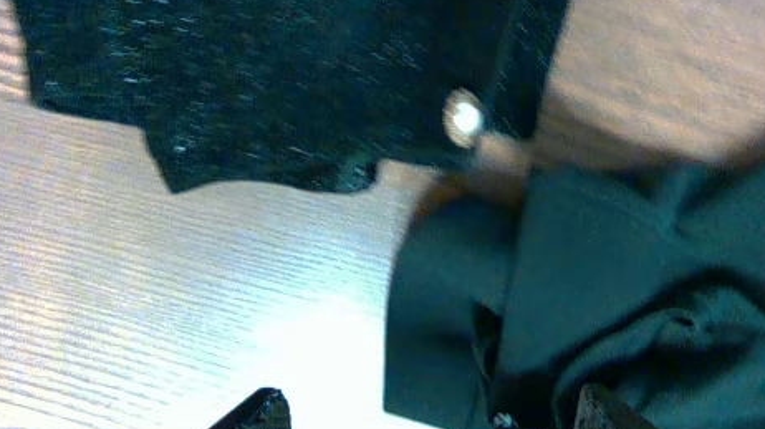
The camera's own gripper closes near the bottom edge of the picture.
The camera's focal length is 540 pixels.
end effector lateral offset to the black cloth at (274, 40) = 68 millimetres to the left
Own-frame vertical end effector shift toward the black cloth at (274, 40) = Up
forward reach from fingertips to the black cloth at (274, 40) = 191 millimetres
